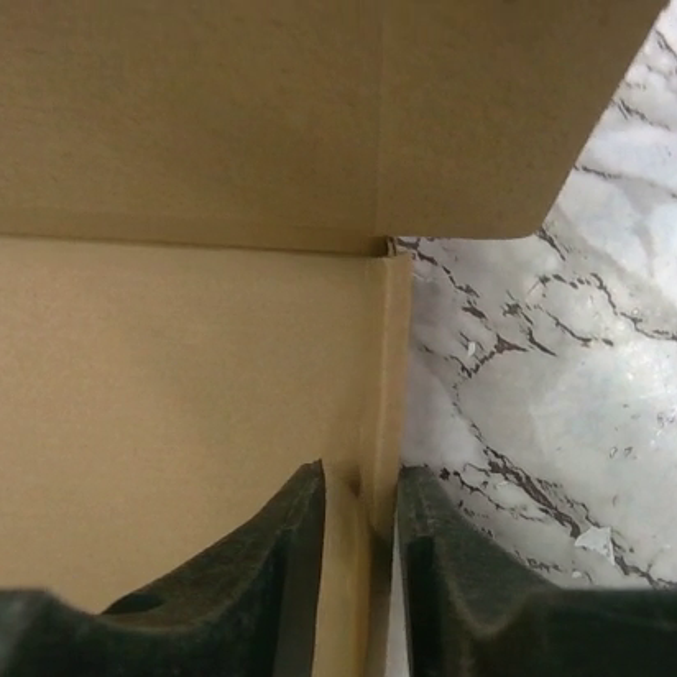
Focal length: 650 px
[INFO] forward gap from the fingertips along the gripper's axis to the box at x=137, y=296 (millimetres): 36
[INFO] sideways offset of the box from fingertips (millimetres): 53 left
